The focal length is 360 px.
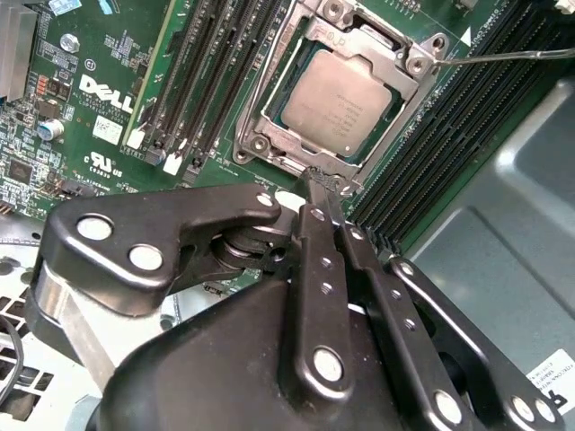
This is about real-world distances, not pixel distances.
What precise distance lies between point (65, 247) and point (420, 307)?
99 millimetres

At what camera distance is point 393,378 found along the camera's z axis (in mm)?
77

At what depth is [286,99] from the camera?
0.173 m

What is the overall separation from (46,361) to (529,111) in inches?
12.07

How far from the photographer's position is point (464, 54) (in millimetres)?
167

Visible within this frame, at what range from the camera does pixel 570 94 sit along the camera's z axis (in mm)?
172

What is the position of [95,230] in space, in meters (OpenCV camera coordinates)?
(-0.039, 0.004, 0.071)

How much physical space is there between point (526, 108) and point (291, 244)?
0.508 feet

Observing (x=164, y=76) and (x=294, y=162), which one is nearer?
(x=164, y=76)

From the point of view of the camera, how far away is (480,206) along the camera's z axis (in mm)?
188

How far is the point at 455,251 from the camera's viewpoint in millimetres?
192

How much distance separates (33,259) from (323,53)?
23.1cm

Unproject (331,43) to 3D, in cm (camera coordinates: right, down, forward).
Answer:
(2.0, -7.5, 15.6)

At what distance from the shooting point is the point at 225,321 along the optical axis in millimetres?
71

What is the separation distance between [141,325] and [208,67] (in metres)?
0.130

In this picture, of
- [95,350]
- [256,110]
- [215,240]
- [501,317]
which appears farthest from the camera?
[256,110]

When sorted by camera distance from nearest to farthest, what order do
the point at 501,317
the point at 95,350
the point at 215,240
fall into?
1. the point at 95,350
2. the point at 215,240
3. the point at 501,317

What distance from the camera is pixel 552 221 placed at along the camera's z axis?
149mm

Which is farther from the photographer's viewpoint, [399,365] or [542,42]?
[542,42]

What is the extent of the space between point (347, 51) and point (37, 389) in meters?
0.242

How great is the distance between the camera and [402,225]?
0.212 m

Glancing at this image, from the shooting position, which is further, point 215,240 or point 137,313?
point 215,240

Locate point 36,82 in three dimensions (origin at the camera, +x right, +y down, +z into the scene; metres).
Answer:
(-0.121, -0.063, 0.170)
